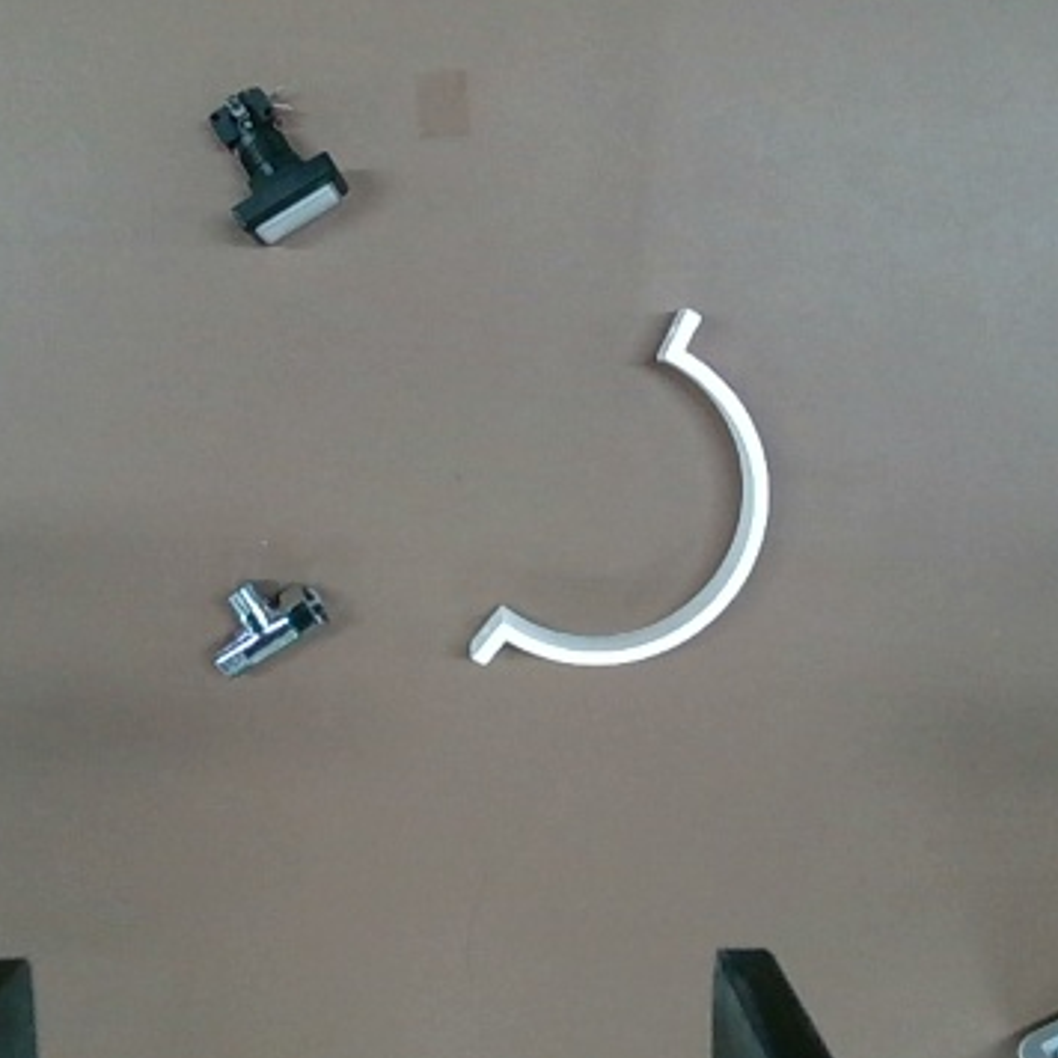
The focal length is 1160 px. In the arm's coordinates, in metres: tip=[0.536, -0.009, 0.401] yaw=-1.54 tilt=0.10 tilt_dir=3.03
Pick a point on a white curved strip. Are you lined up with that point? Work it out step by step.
White curved strip: at (506, 628)
Going straight down, the gripper lands at: (441, 519)
Error right in the image ≈ 0.030 m
Error up in the image ≈ -0.052 m
Image right, in the arm's axes = (cos(yaw), sin(yaw)) = (cos(-1.54), sin(-1.54)) = (0.031, -1.000)
Image up, in the arm's axes = (-sin(yaw), cos(yaw)) = (1.000, 0.031)
Move = error right · image right + error up · image up = 0.030 · (0.031, -1.000) + (-0.052) · (1.000, 0.031) = (-0.051, -0.032) m
Target = tip + move = (0.536, -0.009) + (-0.051, -0.032) = (0.485, -0.041) m
Distance to move = √((-0.051)² + (-0.032)²) = 0.060 m
Lined up (within 0.02 m)? 0.060 ≥ 0.02, so no
